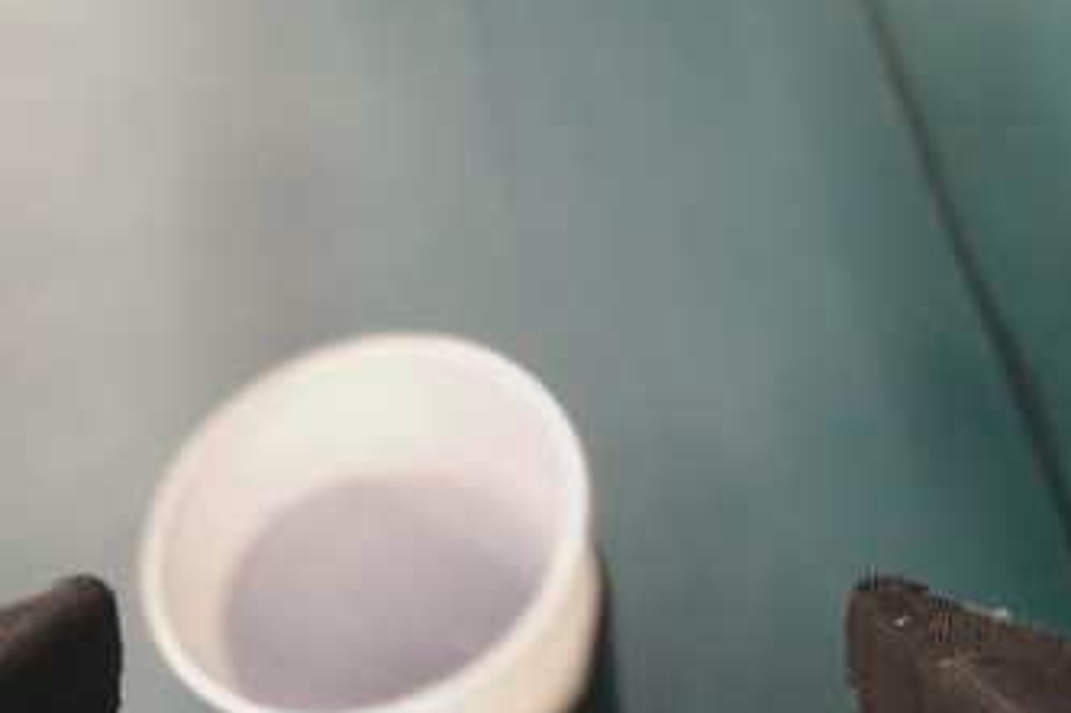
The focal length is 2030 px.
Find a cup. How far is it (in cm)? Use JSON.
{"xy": [369, 537], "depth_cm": 38.2}
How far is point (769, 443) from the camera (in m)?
0.452
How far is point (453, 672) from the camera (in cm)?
40.4
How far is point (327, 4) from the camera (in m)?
0.548
